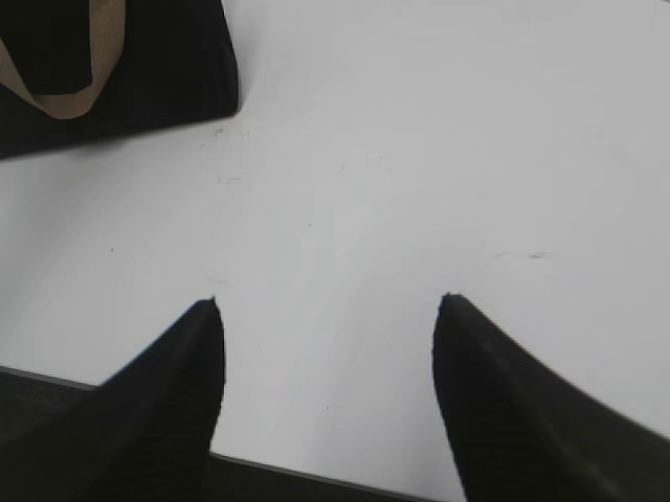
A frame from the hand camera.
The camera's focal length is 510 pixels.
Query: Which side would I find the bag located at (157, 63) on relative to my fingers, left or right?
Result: left
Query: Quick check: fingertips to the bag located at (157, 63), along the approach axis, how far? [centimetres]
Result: 34.4 cm
